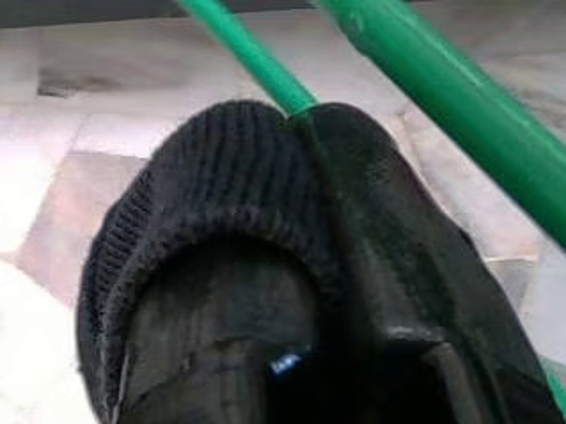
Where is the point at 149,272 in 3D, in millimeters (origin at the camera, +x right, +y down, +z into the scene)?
(-12, 5, 64)

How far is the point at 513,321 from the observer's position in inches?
2.87

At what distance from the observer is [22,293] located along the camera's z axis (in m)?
0.89

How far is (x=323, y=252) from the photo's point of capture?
0.212 ft

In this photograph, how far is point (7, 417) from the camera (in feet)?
2.60

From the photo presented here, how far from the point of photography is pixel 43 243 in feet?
3.08

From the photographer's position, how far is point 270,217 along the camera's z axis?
6.4cm

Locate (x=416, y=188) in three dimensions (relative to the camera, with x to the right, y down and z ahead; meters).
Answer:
(0.013, -0.003, 0.077)

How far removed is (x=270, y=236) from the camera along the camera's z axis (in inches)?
2.49

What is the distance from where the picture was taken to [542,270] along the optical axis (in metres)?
0.93

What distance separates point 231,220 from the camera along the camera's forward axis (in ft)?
0.20
